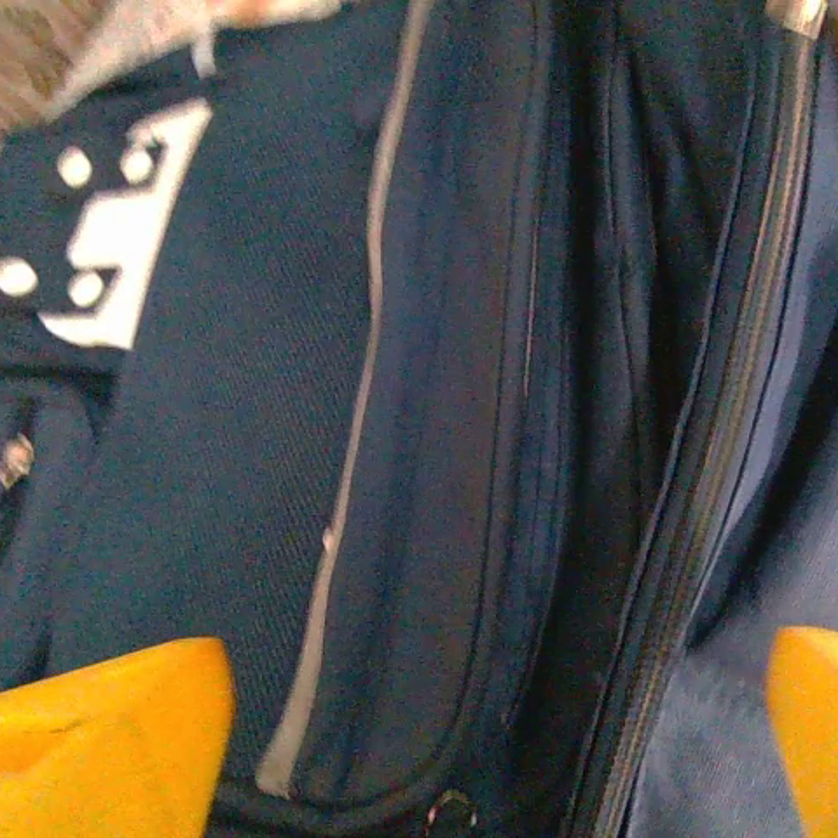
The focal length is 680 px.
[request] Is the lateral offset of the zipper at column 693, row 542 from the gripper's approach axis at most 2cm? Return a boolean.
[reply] false
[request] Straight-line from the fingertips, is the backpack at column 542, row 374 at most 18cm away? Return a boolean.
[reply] true
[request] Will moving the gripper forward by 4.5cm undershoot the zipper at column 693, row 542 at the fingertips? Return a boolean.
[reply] false
